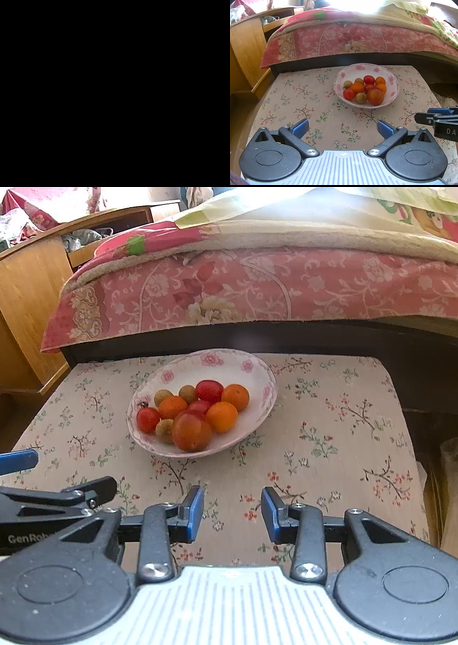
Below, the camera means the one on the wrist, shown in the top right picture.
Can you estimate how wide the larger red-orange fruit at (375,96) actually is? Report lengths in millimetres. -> ~42 millimetres
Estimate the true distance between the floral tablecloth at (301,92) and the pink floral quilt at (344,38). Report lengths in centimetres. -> ~23 centimetres
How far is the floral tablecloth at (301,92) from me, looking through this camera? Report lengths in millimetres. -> ~312 millimetres
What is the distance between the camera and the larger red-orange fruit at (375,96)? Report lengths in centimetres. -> ~23 centimetres
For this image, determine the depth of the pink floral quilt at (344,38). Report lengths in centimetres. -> ~33 centimetres
